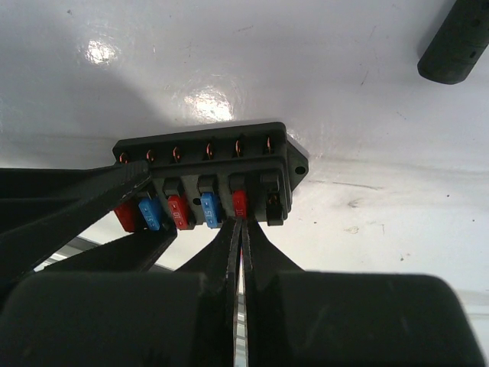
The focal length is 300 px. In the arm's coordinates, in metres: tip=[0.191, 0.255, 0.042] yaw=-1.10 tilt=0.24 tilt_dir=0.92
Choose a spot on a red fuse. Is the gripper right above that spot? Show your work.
Red fuse: at (177, 204)
Where the gripper would land: (243, 178)
Gap right in the picture: about -0.028 m
Gap up in the picture: about 0.010 m (measured parallel to the ground, though from here the point appears below the landing spot)
Picture right, in the arm's axes = (cos(yaw), sin(yaw)) = (cos(-1.10), sin(-1.10)) = (0.454, -0.891)
Picture up, in the arm's axes = (-sin(yaw), cos(yaw)) = (0.891, 0.454)
Move = gap right * picture right + gap up * picture up = -0.028 * (0.454, -0.891) + 0.010 * (0.891, 0.454) = (-0.004, 0.029) m
Goal = tip + move = (0.191, 0.255) + (-0.004, 0.029) = (0.187, 0.284) m
Distance to move = sqrt((-0.004)^2 + 0.029^2) = 0.029 m
Lined up (within 0.02 m)? 0.029 >= 0.02, so no
